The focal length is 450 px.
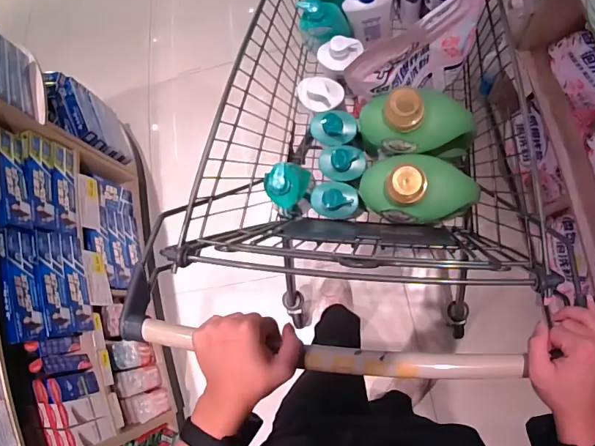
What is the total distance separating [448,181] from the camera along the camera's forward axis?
0.680m

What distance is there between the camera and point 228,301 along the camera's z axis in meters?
1.425

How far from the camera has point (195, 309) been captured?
1.521m

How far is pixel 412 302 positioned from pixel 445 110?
0.822 m

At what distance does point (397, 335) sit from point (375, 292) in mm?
154

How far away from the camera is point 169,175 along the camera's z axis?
162.7cm

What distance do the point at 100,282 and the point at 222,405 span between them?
0.890m

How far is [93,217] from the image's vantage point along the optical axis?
120.0cm

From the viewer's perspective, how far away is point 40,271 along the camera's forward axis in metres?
0.920

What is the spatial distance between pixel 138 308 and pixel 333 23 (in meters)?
0.631

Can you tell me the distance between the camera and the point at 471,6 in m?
0.619

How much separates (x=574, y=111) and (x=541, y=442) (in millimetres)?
798

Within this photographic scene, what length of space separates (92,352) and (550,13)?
1.366m

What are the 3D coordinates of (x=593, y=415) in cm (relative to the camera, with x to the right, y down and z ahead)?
(27.4, 20.2, 34.4)

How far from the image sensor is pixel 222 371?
0.414m

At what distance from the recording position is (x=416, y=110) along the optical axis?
0.645m

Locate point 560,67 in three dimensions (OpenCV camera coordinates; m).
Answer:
(0.606, -0.357, 0.873)

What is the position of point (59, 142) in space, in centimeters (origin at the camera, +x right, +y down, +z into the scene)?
(-65.8, -19.0, 109.2)
